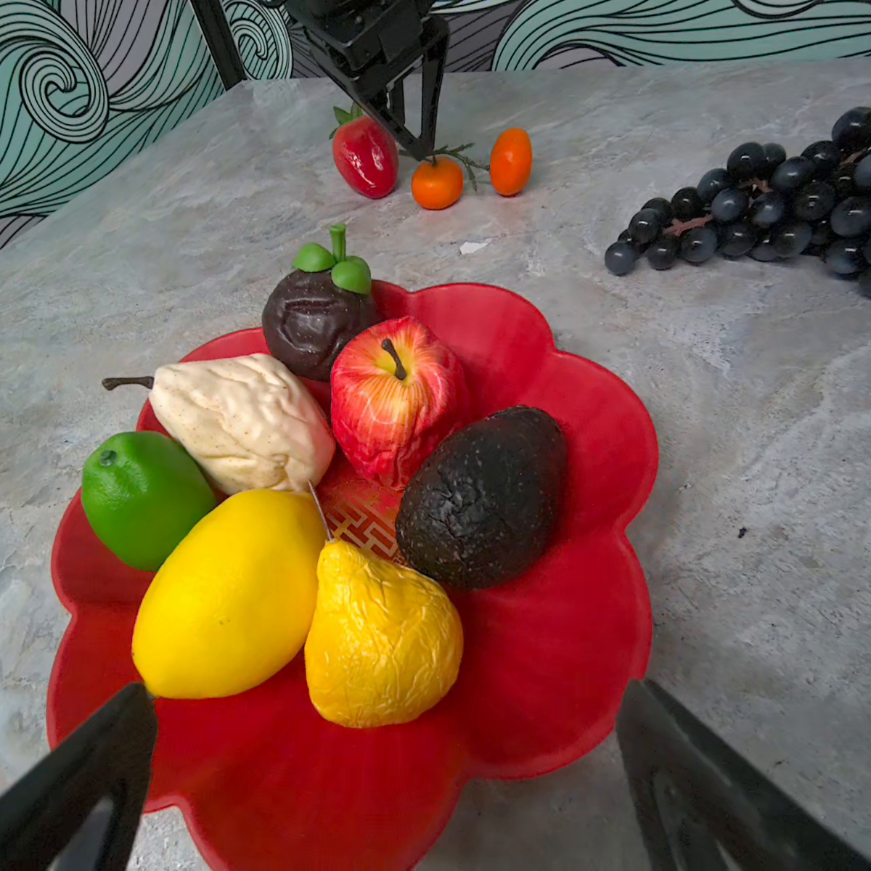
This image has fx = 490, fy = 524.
Of the red-streaked apple and the smooth yellow lemon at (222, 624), which is closer to the fingertips on the gripper?
[A] the red-streaked apple
[B] the smooth yellow lemon
Answer:
[B] the smooth yellow lemon
From the wrinkled yellow pear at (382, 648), which vertical direction in the image leads to the red-streaked apple? Choose up or down.
[A] down
[B] up
Answer:
[B] up
Does a forward translation of 1 in leave the gripper's fingertips short of the point level with the wrinkled yellow pear?
[A] No
[B] Yes
Answer:
[B] Yes
Can you tell me if the wrinkled yellow pear is right or left of the smooth yellow lemon in this shot?
[A] right
[B] left
Answer:
[A] right
